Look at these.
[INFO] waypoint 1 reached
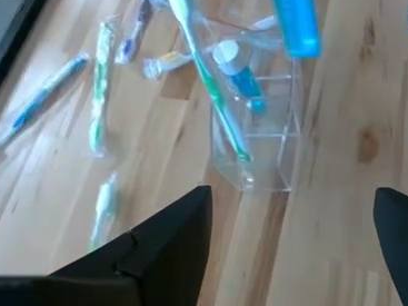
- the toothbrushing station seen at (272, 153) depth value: 35.3 cm
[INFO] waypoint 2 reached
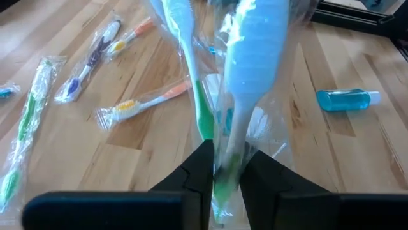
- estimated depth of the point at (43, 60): 26.6 cm
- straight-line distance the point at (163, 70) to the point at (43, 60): 15.3 cm
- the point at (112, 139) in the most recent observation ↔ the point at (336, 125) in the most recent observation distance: 28.5 cm
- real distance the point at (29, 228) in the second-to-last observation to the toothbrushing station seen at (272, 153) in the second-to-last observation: 27.4 cm
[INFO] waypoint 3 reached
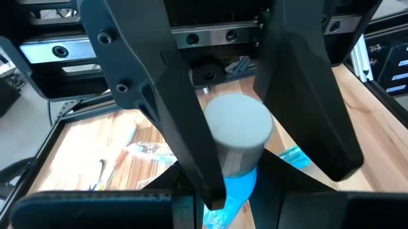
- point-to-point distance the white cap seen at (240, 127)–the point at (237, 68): 45.4 cm
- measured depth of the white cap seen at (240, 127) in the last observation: 6.2 cm
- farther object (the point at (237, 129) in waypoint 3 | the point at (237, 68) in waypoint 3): the point at (237, 68) in waypoint 3
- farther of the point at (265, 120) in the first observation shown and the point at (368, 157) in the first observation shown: the point at (265, 120) in the first observation shown
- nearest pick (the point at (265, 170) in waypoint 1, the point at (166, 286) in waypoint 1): the point at (166, 286) in waypoint 1
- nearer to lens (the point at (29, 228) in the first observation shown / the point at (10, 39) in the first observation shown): the point at (29, 228) in the first observation shown
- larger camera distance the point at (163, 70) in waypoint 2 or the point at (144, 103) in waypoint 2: the point at (163, 70) in waypoint 2
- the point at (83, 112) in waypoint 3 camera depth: 56.4 cm
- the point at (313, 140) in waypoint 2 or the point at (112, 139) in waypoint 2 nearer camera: the point at (112, 139) in waypoint 2
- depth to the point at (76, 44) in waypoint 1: 50.0 cm
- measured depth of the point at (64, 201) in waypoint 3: 3.4 cm
